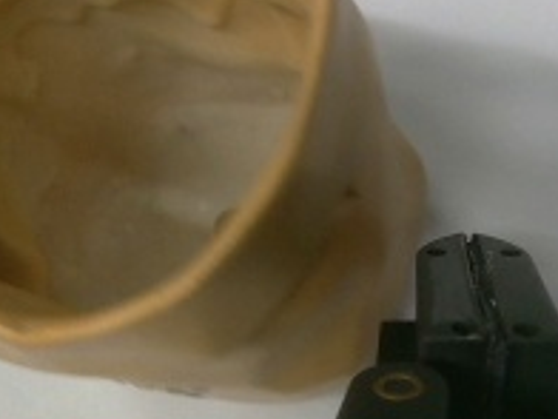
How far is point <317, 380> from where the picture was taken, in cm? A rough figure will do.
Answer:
Maybe 10cm.
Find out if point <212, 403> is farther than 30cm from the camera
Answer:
No
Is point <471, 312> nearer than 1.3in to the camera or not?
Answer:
No
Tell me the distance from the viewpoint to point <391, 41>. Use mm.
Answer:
Estimated at 159mm.
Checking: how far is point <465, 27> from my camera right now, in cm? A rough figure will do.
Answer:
Point <465, 27> sits about 15cm away.
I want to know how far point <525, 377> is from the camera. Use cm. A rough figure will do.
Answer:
7cm from the camera.
